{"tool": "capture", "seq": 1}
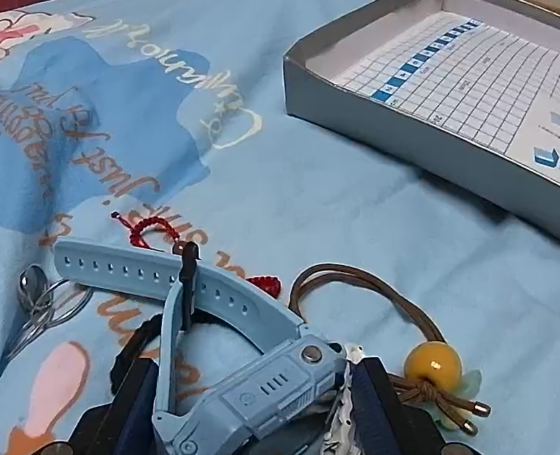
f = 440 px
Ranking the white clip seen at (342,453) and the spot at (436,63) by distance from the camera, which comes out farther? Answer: spot at (436,63)
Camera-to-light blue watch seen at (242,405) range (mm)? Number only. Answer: 86
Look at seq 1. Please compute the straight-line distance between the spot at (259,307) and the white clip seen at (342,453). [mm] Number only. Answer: 49
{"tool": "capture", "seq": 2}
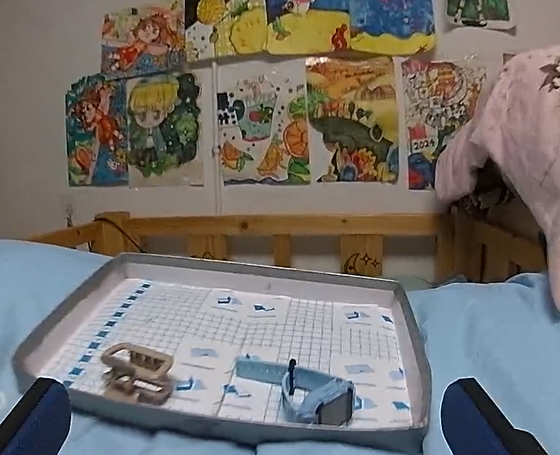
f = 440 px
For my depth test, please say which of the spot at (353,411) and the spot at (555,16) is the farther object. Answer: spot at (555,16)
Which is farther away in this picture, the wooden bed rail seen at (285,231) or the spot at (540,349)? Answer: wooden bed rail seen at (285,231)
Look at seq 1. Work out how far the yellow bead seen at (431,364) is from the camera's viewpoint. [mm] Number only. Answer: 119
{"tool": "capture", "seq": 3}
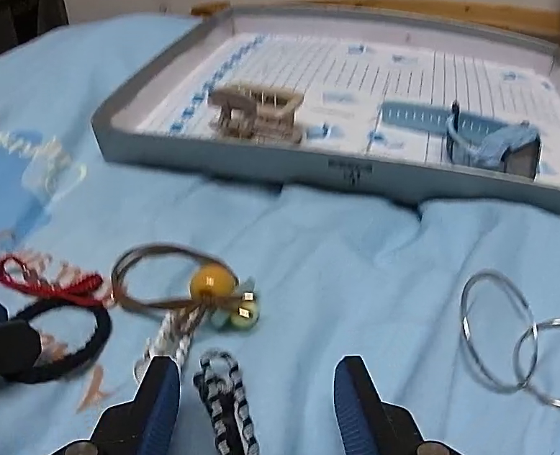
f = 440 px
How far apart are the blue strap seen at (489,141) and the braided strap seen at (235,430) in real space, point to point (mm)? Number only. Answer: 188
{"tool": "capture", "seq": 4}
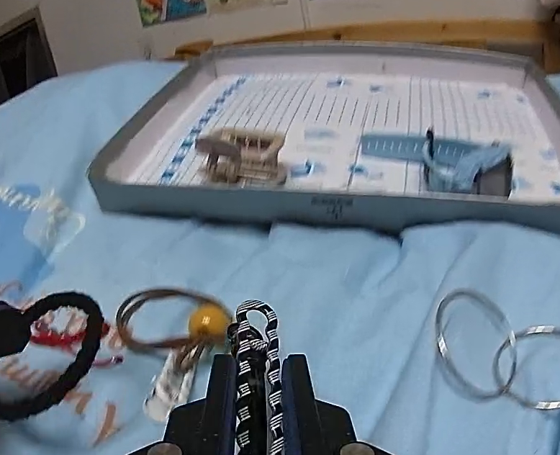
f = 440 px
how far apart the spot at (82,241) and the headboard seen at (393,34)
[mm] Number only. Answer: 1011
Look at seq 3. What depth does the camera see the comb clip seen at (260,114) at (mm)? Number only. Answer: 267
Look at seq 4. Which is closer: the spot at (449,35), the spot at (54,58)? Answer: spot at (449,35)
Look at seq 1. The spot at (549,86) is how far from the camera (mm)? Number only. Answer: 269
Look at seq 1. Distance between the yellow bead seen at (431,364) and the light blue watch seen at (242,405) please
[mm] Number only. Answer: 62
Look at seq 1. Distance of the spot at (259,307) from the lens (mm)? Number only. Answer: 129
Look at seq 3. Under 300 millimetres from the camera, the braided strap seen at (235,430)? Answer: Yes.
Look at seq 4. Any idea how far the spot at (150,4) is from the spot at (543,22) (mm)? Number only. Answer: 1149
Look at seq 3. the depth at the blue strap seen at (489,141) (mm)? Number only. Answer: 213
